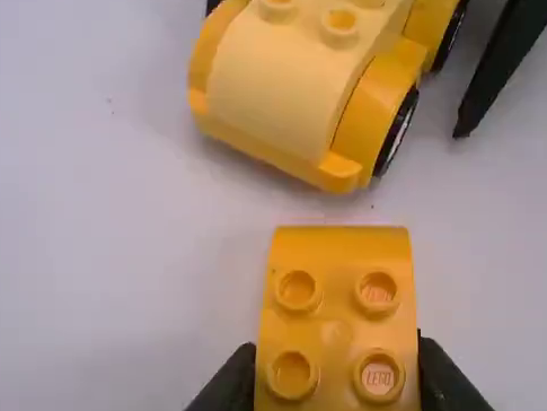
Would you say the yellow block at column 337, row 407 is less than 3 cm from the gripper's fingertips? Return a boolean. true
